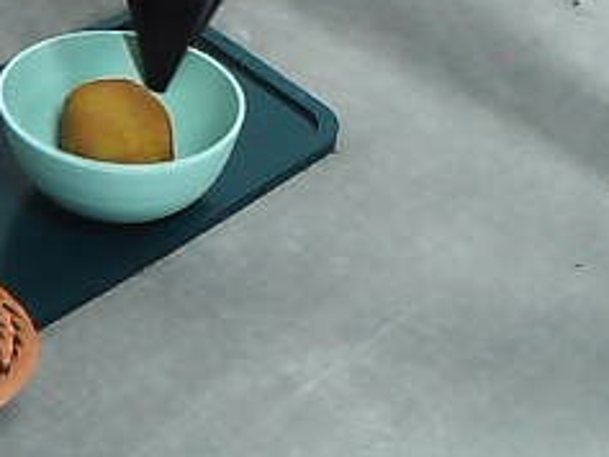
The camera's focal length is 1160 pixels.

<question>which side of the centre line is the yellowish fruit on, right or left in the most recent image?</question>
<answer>Left</answer>
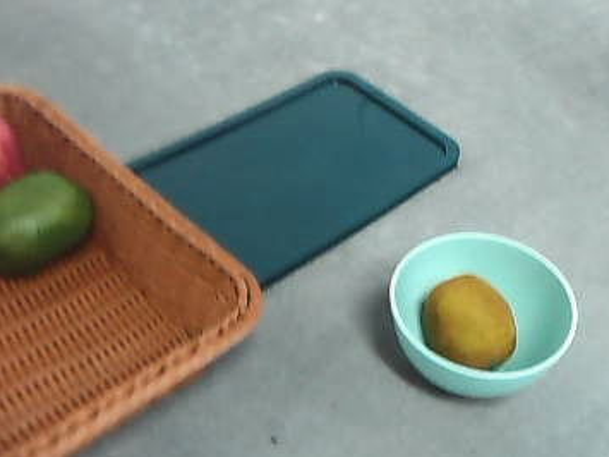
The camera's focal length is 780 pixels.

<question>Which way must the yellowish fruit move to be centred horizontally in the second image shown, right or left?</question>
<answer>Left</answer>
